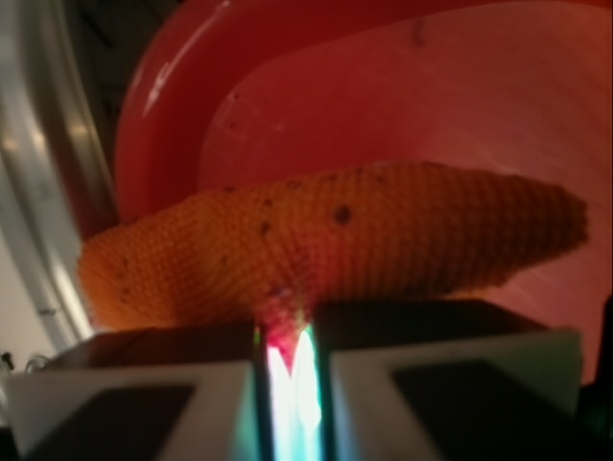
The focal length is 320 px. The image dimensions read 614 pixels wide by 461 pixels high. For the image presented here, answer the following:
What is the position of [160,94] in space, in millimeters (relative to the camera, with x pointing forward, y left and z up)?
(76, 32, 34)

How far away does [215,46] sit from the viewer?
0.237 feet

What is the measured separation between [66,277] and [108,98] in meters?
0.053

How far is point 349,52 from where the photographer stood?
0.076 m

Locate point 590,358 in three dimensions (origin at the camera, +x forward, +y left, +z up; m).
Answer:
(0.088, -0.094, -0.039)

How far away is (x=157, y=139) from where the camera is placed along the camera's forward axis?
0.267ft

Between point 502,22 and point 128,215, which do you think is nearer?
point 502,22

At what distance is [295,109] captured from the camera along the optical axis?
0.082 m

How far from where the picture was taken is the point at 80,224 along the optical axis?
0.274 feet

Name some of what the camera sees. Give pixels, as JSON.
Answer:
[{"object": "cloth", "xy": [365, 240]}]

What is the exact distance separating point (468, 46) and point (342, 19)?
0.031 metres

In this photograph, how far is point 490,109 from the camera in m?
0.074

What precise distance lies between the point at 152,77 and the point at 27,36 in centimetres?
3.8

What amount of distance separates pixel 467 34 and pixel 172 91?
0.237 feet

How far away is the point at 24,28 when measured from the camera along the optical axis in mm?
72

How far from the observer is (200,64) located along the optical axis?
0.075 meters
